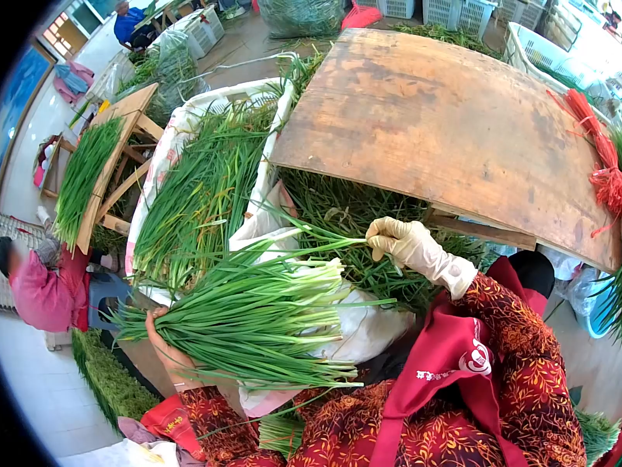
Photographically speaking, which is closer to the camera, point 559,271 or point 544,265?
point 544,265

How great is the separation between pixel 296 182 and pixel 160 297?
1.661ft

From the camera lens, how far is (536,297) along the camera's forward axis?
0.915ft

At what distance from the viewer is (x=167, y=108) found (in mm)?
1063

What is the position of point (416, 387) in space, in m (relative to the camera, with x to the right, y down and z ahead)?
(0.104, 0.164, 0.194)

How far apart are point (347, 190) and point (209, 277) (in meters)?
0.404

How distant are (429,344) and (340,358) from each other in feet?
0.530

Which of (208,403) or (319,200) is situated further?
(319,200)

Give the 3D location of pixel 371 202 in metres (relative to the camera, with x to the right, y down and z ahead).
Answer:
(0.155, -0.079, 0.596)

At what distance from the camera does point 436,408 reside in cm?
22.3

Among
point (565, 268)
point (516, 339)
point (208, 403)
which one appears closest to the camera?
point (516, 339)

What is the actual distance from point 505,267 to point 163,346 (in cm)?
66.2

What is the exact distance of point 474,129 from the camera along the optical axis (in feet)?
1.042

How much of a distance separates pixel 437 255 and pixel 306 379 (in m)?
0.260

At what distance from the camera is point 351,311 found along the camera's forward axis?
42.2cm

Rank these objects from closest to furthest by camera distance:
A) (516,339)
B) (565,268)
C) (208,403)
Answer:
(516,339) < (208,403) < (565,268)

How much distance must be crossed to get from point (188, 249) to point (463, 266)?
66.0 centimetres

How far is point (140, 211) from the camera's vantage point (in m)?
0.623

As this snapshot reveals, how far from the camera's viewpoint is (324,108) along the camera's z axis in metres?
0.401

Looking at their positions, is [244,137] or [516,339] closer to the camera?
[516,339]

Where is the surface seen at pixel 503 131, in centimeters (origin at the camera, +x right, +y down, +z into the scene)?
(34.2, -18.9, 30.0)

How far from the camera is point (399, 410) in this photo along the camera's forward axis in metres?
0.181

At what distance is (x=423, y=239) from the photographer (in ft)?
1.000
